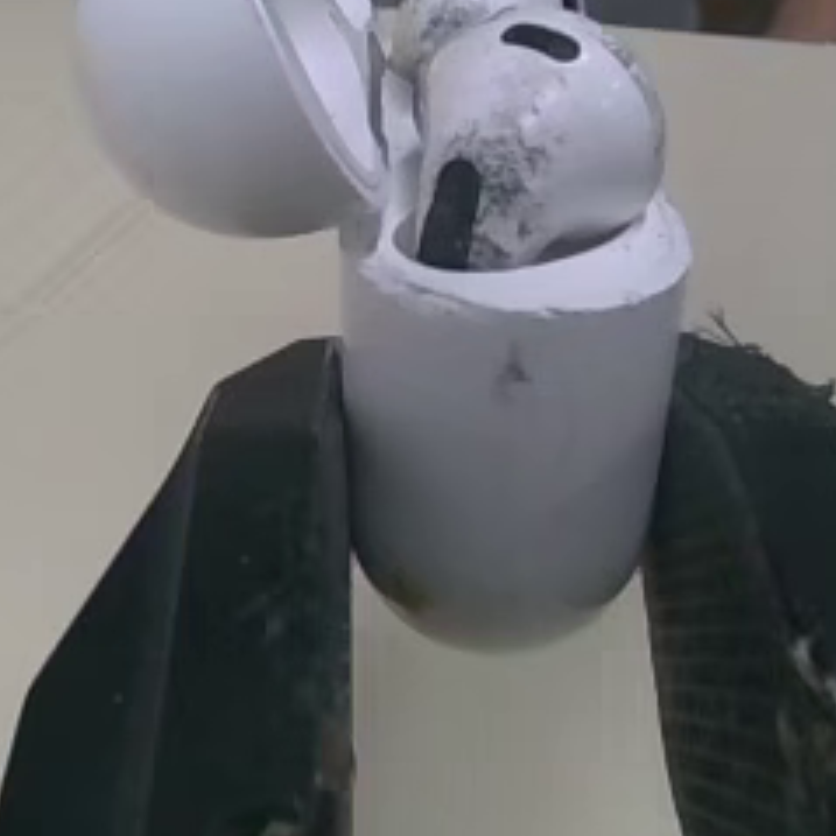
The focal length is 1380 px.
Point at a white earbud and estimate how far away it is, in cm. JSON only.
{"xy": [543, 127], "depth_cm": 7.4}
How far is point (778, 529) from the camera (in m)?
0.068
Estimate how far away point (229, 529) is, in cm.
6.9
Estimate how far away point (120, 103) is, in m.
0.075
